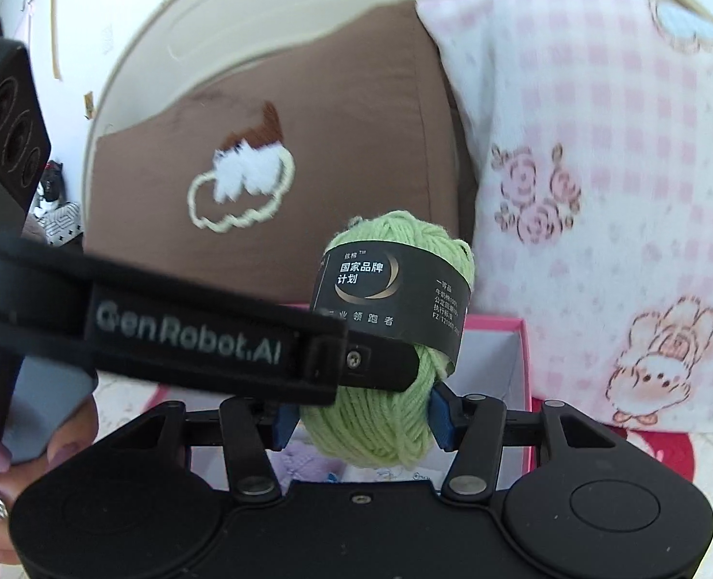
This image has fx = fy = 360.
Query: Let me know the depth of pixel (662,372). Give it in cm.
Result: About 22.4 centimeters
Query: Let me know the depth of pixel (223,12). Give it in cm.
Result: About 36.7 centimeters
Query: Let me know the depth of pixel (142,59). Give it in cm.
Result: About 46.5 centimeters
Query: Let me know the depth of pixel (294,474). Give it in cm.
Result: About 26.7 centimeters
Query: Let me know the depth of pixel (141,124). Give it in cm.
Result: About 47.2 centimeters
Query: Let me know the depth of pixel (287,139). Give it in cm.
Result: About 29.3 centimeters
